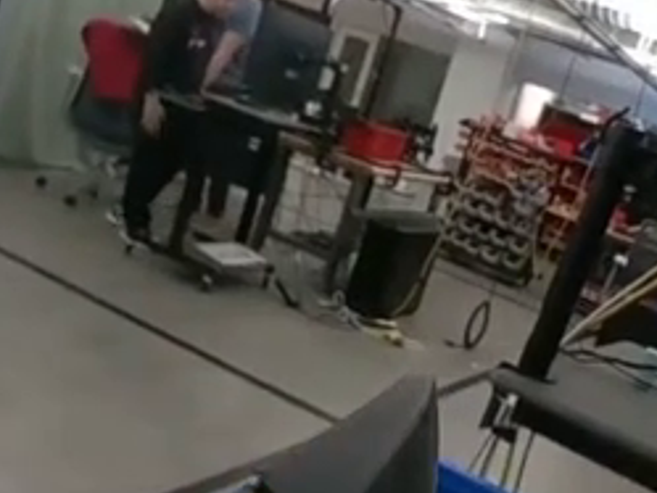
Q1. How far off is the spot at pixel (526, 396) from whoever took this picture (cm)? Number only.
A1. 119.2

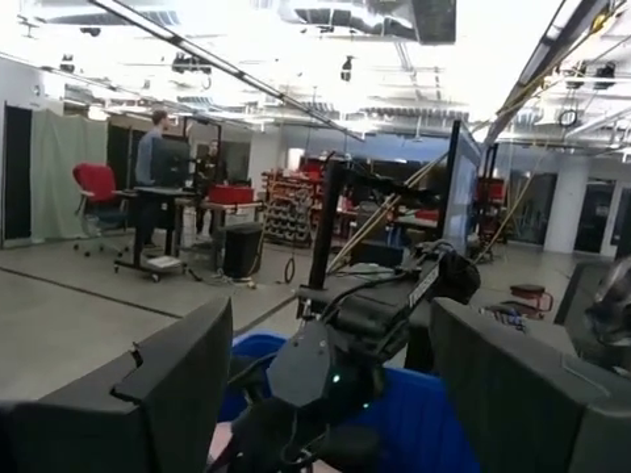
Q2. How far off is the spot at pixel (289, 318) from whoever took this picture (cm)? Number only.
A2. 306.7

